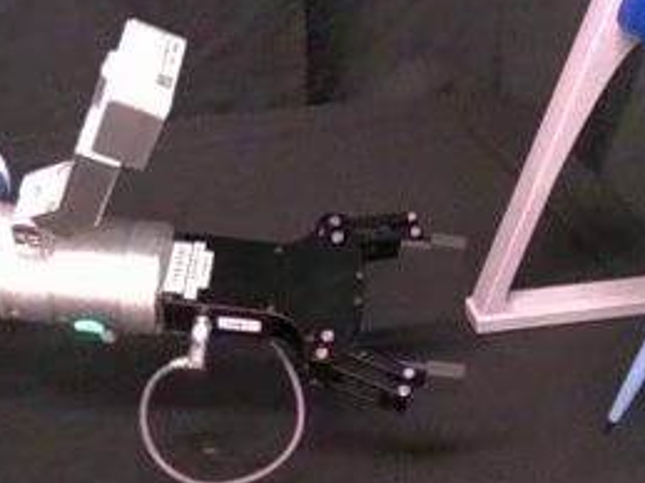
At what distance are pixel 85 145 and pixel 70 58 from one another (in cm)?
49.5

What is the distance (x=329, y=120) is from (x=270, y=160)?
8.9cm

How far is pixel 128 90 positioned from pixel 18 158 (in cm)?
51.4

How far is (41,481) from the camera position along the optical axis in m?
0.523

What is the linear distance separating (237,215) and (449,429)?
0.902 ft

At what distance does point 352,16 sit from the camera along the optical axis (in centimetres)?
90.0

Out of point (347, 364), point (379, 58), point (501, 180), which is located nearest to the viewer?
point (347, 364)

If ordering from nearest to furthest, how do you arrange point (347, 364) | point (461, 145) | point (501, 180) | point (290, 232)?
point (347, 364) → point (290, 232) → point (501, 180) → point (461, 145)

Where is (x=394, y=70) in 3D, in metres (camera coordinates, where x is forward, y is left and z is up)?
(0.940, -0.068, 0.158)

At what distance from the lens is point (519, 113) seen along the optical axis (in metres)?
0.910

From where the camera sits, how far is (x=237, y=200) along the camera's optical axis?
0.782 metres

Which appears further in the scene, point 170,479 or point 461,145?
point 461,145

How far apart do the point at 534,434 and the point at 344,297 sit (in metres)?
0.161

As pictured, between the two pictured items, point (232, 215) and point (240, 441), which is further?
point (232, 215)

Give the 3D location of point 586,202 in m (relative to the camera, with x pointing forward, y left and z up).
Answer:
(0.775, -0.207, 0.029)

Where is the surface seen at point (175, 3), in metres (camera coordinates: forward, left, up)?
(0.847, 0.123, 0.198)

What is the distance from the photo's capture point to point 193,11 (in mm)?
854

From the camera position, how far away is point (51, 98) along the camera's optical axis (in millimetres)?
877

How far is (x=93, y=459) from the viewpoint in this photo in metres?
0.538

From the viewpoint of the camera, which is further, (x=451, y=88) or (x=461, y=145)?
(x=451, y=88)

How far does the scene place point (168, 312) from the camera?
0.479m

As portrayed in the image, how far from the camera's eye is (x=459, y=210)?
76.5 centimetres

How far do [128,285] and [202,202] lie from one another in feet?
1.028
